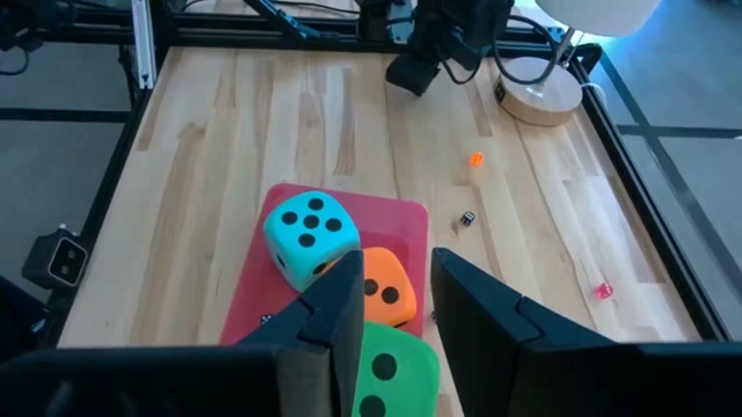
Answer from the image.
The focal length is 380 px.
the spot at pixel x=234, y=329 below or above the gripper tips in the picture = below
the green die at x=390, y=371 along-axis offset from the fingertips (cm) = 9.9
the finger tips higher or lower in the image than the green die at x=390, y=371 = higher
